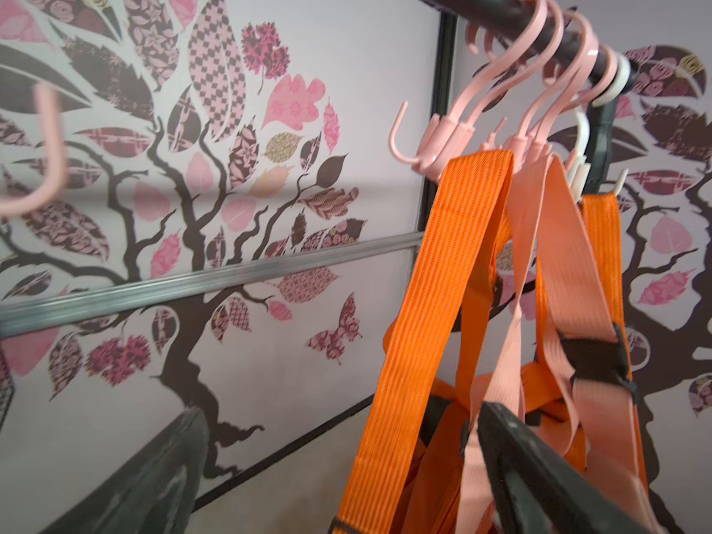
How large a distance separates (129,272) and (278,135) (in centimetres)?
32.7

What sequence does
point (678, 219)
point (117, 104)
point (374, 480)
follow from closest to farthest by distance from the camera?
point (374, 480), point (117, 104), point (678, 219)

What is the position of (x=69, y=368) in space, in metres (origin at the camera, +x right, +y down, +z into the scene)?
(-0.430, 0.142, 0.429)

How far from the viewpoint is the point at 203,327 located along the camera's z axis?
1.807 feet

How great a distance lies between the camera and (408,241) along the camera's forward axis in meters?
0.849

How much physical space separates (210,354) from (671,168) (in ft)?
2.818

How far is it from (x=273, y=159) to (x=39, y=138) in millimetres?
311

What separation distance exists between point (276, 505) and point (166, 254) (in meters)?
0.488

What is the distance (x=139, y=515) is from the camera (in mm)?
75

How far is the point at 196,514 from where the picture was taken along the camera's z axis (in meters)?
0.552

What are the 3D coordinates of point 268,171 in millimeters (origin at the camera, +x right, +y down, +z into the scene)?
(-163, -167, 543)

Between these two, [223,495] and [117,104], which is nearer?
[117,104]

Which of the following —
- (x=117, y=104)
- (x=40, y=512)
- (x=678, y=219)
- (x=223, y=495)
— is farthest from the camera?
(x=223, y=495)

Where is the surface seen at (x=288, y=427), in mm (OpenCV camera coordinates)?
(-169, 372, 747)

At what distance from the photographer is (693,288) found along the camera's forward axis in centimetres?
53.4

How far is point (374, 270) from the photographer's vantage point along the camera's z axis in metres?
0.828

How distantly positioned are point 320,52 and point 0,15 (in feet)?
1.383

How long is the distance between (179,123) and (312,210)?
0.283m

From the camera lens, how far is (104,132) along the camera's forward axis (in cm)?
37.2

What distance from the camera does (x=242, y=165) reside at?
506 millimetres

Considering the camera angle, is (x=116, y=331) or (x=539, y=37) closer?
(x=539, y=37)

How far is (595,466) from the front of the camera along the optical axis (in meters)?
0.278

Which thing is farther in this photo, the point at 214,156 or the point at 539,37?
the point at 214,156
